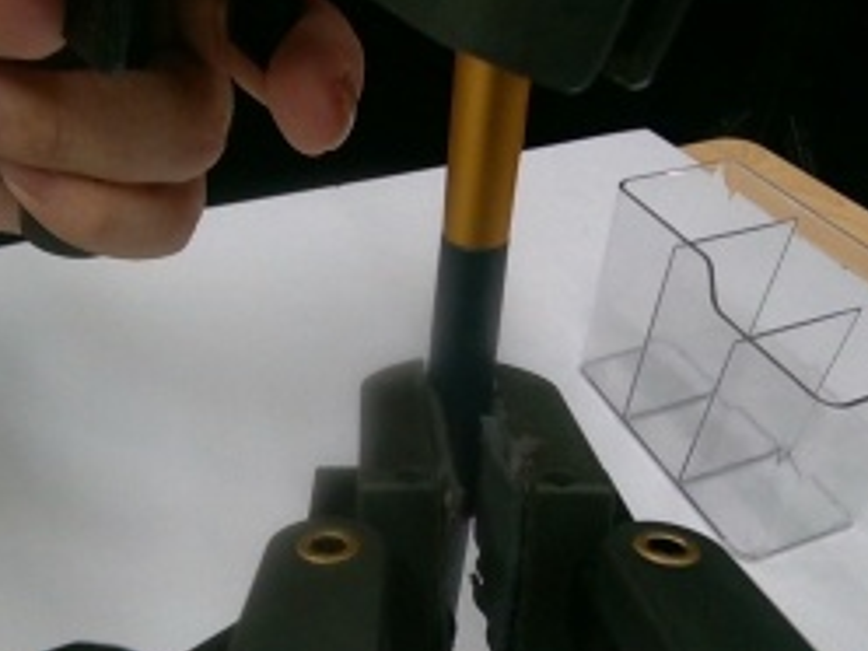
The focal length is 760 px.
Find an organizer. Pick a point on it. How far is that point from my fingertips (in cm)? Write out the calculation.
Where the fingertips would meet: pixel (436, 439), depth ≈ 11.2 cm
Organizer: pixel (782, 421), depth ≈ 25.7 cm
Ahead = object depth - fingertip depth = 25.7 - 11.2 = 14.5 cm
Right of the fingertips ≈ 12.9 cm
Down from the fingertips ≈ 0.3 cm
Straight-line distance = √(ahead² + right² + down²) = √(14.5² + 12.9² + 0.3²) = 19.4 cm
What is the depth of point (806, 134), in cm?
148.3
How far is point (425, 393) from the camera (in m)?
0.093
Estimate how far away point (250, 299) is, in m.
0.428
